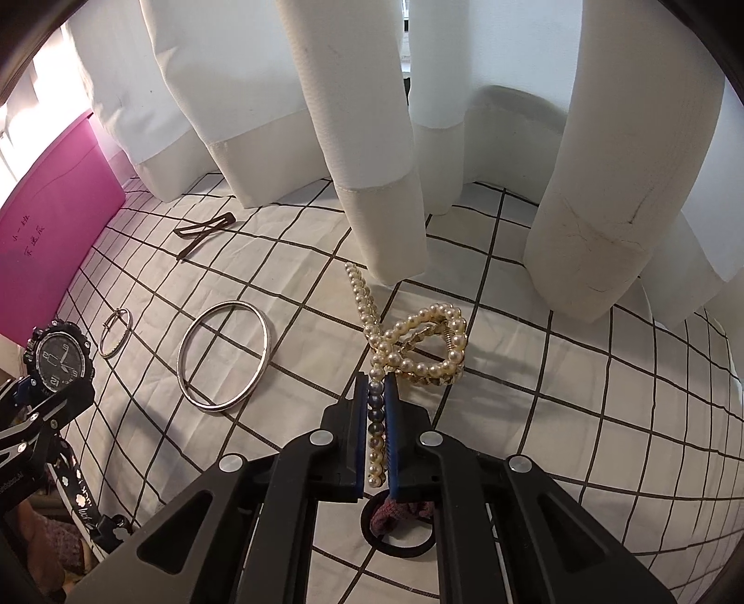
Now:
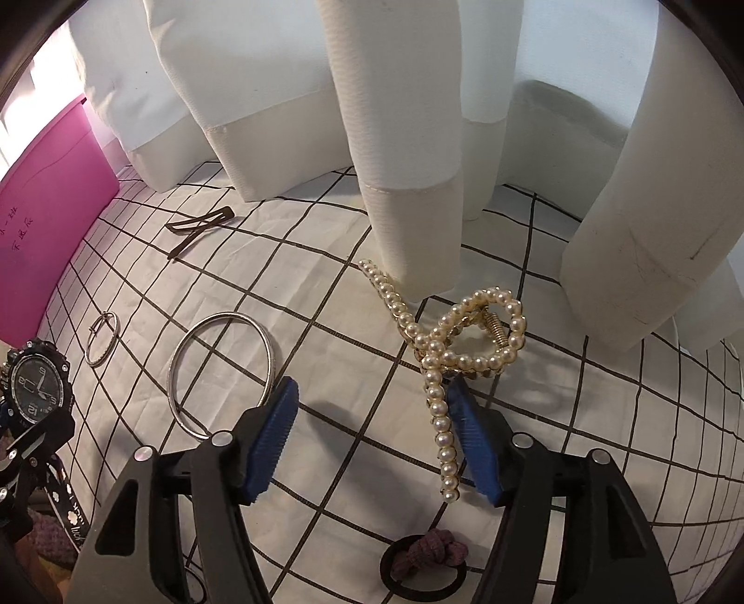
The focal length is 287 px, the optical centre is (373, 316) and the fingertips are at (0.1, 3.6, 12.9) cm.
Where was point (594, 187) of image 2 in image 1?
[548, 175]
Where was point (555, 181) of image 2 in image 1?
[521, 175]
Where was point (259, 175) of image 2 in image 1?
[255, 183]
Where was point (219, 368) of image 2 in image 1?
[223, 348]
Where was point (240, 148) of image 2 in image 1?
[239, 160]
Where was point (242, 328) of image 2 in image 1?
[243, 313]
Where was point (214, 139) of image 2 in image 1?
[216, 153]
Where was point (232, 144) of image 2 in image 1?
[232, 157]
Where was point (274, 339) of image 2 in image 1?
[270, 321]
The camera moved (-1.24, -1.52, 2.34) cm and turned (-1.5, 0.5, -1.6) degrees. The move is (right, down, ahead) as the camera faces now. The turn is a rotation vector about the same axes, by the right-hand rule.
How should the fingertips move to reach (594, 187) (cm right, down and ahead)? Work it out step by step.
Match in image 1: (548, 175)
Lens distortion: too large to triangulate
Depth by eye ≈ 13.9 cm
Right of the camera ≈ 15.3 cm
Down from the camera ≈ -8.9 cm
Offset = (right, down, depth) - fingertips = (15.3, -8.9, 13.9) - (0.1, 3.6, 12.9) = (15.2, -12.5, 1.0) cm
If I closed now, would that point be between the fingertips? no
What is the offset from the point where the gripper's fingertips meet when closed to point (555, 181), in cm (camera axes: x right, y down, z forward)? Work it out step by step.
Match in image 1: (521, 175)
Lens distortion: too large to triangulate
Depth by eye ≈ 15.8 cm
Right of the camera ≈ 13.1 cm
Down from the camera ≈ -9.7 cm
Offset = (right, down, depth) - fingertips = (13.1, -9.7, 15.8) - (0.1, 3.6, 12.9) = (13.0, -13.3, 2.9) cm
If I closed now, would that point be between the fingertips? no
